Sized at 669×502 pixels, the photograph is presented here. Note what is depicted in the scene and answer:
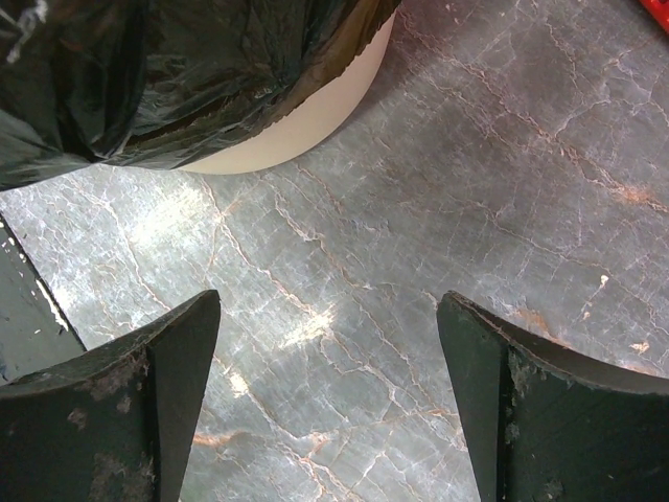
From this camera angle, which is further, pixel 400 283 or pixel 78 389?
pixel 400 283

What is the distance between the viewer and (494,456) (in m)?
0.100

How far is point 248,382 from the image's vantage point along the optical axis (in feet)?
0.936

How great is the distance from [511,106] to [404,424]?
0.221 m

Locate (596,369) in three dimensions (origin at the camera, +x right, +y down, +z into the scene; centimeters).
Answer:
(5.1, 2.3, 7.9)

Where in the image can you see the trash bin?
(314, 110)

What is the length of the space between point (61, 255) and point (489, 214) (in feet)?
0.998

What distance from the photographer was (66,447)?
6.4cm

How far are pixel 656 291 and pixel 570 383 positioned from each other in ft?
0.818

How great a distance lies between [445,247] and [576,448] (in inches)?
8.20

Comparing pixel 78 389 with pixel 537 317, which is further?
pixel 537 317

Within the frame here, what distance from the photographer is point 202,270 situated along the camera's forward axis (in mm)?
287

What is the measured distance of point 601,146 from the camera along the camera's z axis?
25.8 cm

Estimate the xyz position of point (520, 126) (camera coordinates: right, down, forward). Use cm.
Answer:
(12.1, -8.2, 26.3)

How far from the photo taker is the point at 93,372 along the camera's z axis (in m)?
0.079

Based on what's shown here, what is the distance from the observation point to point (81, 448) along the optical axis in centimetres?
6.8

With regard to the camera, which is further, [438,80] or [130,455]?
[438,80]

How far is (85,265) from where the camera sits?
29.6 centimetres
